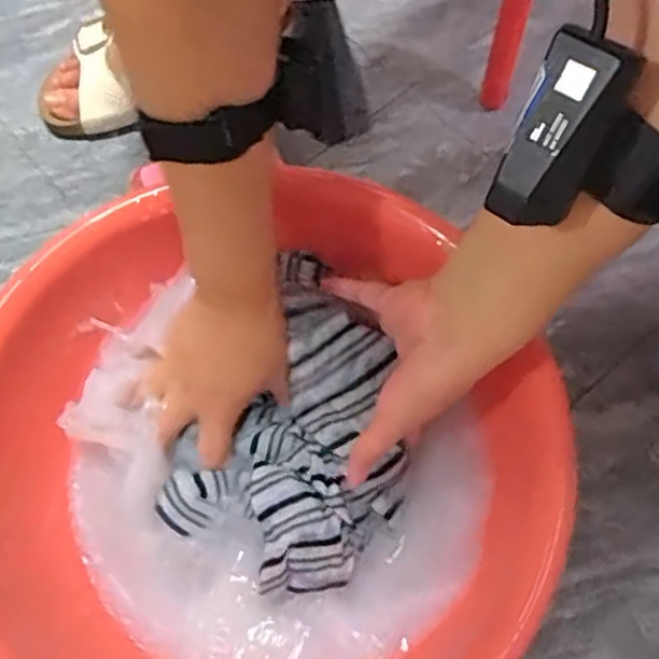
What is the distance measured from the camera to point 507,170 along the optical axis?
0.268 metres

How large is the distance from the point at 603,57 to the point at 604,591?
1.217 ft

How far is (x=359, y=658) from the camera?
42.3cm

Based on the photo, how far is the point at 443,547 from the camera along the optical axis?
440 mm

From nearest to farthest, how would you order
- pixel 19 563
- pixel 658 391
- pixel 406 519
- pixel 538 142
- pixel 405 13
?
pixel 538 142 < pixel 19 563 < pixel 406 519 < pixel 658 391 < pixel 405 13

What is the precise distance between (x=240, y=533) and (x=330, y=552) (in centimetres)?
6.9

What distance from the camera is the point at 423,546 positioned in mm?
447

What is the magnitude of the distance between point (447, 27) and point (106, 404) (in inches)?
19.07

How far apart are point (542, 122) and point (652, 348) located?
344 millimetres

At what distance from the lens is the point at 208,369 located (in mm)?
469

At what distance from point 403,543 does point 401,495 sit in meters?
0.031

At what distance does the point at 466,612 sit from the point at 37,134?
1.831 ft

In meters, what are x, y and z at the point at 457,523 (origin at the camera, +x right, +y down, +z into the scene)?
(0.081, 0.124, 0.443)

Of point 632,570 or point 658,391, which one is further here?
point 658,391

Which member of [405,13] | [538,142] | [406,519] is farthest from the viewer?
[405,13]

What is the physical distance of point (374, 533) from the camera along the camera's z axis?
0.466 m

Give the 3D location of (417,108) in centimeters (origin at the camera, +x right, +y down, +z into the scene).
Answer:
(8.3, -20.8, 65.7)

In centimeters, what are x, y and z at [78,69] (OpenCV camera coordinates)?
(-23.3, -24.1, 64.5)

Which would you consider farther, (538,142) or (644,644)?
(644,644)

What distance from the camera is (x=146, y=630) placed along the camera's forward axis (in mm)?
438

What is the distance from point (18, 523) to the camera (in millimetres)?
431

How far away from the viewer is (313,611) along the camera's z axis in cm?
44.9

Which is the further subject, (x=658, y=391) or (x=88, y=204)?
(x=88, y=204)
